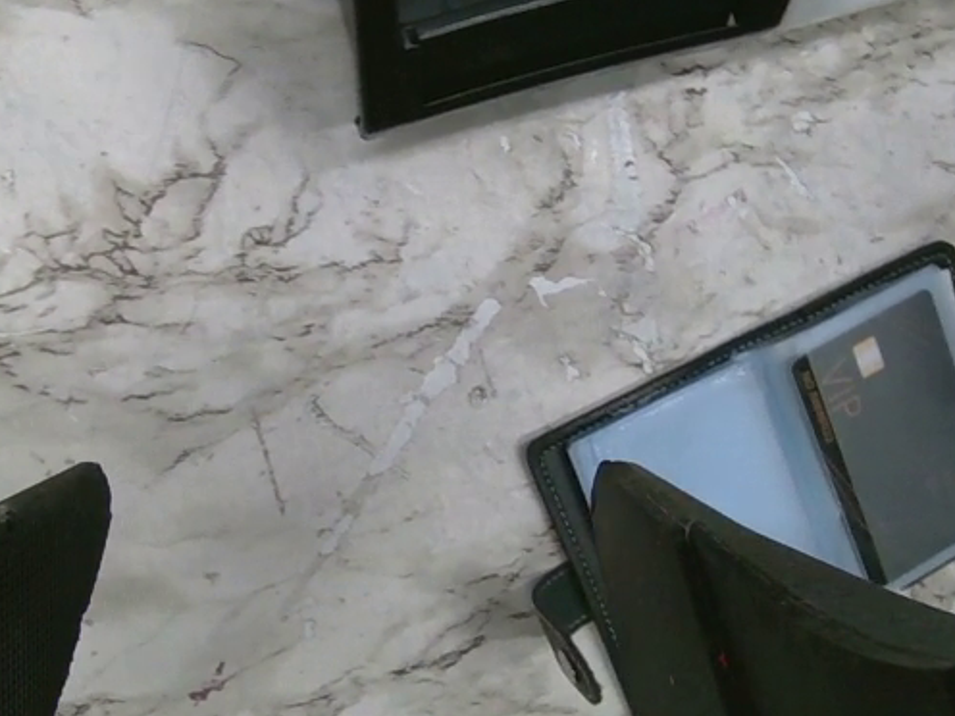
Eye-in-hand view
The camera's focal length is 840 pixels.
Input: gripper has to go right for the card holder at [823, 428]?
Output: Yes.
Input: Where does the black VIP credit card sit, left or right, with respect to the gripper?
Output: Right.
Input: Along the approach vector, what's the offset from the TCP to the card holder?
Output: 0.071 m.
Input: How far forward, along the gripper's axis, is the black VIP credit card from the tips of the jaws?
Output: 0.079 m.
